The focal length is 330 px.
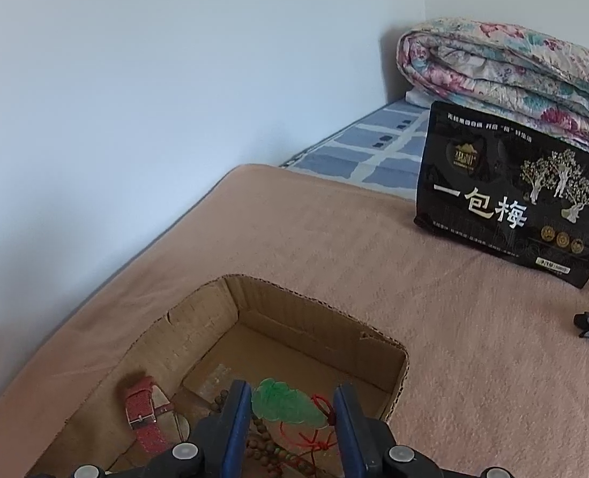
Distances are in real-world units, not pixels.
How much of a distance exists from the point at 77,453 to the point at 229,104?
49.4 cm

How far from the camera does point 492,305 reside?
0.278 meters

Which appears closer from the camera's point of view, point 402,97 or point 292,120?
point 292,120

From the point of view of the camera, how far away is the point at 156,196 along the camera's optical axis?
0.429 meters

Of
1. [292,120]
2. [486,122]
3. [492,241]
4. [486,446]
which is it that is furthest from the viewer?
[292,120]

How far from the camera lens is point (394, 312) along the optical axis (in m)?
0.287

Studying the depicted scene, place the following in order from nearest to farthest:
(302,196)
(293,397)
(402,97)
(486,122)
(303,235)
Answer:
(293,397)
(486,122)
(303,235)
(302,196)
(402,97)

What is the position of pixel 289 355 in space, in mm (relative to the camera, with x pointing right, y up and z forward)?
(-4, -95, 257)

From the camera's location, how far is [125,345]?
286mm

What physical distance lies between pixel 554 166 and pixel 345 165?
0.363 m

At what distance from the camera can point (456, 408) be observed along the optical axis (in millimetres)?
204

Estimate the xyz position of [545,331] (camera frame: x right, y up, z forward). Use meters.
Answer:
(0.247, -0.076, 0.244)

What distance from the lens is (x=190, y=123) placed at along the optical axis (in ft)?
1.452

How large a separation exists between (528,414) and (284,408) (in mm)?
216

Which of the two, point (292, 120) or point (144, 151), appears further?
point (292, 120)

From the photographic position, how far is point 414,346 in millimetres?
255

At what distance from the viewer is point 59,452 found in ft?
0.492

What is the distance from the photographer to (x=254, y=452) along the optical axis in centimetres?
19.1

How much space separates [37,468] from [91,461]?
4.8 cm

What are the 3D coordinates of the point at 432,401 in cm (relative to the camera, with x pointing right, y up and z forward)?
(10.7, -11.9, 21.3)

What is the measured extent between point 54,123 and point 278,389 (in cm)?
36.7

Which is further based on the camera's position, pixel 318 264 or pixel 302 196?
pixel 302 196

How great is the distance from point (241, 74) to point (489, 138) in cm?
37.9
